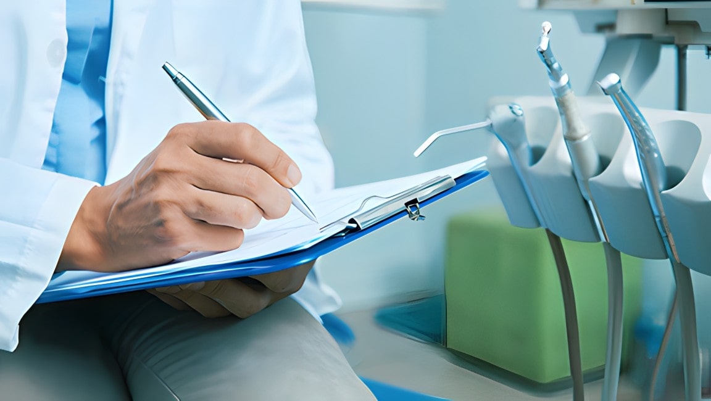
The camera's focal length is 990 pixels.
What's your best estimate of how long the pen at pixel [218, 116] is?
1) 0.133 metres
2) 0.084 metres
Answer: 1)
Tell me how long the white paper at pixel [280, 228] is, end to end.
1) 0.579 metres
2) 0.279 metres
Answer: 2)
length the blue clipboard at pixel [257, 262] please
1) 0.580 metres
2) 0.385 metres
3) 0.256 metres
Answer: 3)
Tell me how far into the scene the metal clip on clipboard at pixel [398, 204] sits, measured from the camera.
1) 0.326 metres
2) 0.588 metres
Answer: 2)
